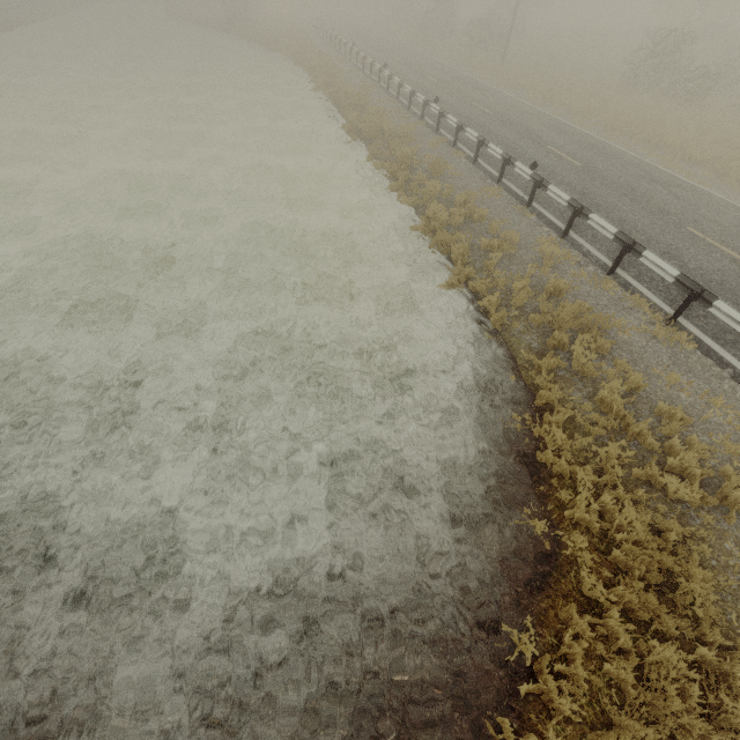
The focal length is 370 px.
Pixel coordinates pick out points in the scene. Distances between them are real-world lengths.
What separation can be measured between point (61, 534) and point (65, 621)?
121cm

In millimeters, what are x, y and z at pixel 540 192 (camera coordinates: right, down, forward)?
(5891, -6131, 12781)

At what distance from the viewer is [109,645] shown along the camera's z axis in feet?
14.6

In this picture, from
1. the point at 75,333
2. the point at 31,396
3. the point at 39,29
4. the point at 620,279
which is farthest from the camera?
the point at 39,29

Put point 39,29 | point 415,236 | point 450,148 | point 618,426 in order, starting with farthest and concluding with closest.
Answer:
1. point 39,29
2. point 450,148
3. point 415,236
4. point 618,426

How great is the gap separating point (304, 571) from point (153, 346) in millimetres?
5835

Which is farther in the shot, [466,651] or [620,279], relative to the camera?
[620,279]

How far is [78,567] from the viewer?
16.4 feet

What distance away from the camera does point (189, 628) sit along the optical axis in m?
4.60

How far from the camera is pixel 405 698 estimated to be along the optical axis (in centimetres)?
417

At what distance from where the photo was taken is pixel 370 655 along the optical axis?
175 inches

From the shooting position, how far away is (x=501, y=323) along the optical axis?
8492 mm

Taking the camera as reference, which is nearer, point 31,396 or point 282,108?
point 31,396

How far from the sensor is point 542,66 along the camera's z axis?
2838 cm

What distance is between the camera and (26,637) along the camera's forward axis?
4.46 meters

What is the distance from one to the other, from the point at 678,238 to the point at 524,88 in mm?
20887

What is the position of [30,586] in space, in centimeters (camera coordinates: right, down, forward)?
(-442, 283, 482)

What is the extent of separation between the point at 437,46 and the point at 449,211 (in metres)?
32.7

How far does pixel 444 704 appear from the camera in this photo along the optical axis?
4141mm

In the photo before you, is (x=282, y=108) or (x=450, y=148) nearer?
(x=450, y=148)

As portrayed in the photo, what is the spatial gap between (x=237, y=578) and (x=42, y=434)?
4.48 metres

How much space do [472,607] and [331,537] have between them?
2089mm
